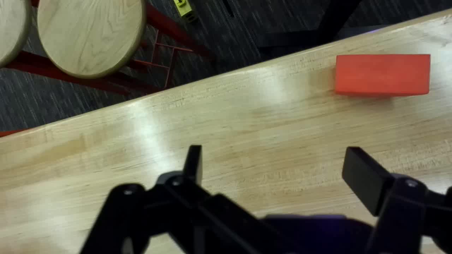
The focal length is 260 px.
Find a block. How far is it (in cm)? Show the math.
Pixel: (372, 75)
Opposite edges: (382, 54), (382, 96)
Size in the image = 96 − 54 = 42 px
True size ≈ 4.0 cm
Depth = focal length × true size ÷ size in the image = 260 × 4.0 ÷ 42 = 24.8 cm
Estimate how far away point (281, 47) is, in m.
1.28
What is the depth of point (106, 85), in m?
1.28
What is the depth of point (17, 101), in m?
1.72
